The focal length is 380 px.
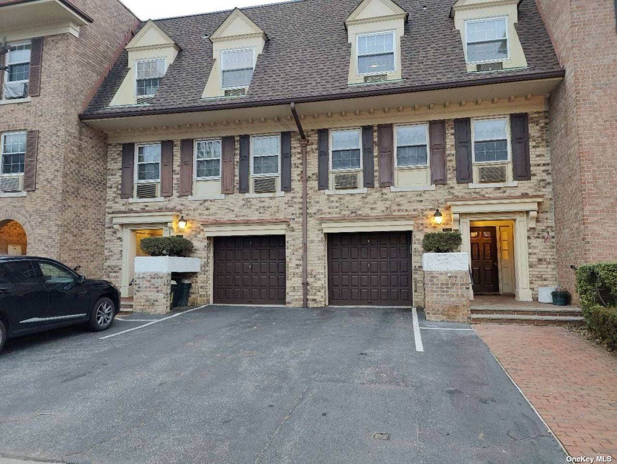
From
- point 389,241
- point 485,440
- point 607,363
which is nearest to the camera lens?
point 485,440

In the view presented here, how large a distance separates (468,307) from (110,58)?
14036 mm

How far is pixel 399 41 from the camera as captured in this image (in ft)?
38.2

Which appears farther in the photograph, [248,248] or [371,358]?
[248,248]

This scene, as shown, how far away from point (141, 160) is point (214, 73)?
12.3 ft

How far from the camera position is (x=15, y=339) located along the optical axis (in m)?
7.67

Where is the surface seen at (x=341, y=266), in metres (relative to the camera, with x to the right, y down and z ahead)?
(1.00, 1.03, 11.58)

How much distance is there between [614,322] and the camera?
6.24m

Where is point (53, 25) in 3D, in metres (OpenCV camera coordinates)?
(-7.68, -6.23, 11.55)

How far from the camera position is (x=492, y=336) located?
24.5 feet

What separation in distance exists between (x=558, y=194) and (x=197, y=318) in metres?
9.82

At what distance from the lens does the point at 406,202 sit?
1101cm

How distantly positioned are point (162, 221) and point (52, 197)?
10.1ft

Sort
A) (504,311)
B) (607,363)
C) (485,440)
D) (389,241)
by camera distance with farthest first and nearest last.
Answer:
(389,241) → (504,311) → (607,363) → (485,440)

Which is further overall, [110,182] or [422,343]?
[110,182]

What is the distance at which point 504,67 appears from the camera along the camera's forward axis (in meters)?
10.7

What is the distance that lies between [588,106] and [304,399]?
9166 millimetres

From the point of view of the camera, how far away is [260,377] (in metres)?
5.37

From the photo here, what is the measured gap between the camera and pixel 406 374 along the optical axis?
17.6ft

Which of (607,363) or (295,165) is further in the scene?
(295,165)

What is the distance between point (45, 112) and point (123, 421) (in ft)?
35.9

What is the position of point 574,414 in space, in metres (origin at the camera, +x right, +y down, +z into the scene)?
(2.87, 1.97, 4.13)

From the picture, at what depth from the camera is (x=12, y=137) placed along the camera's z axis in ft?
38.7
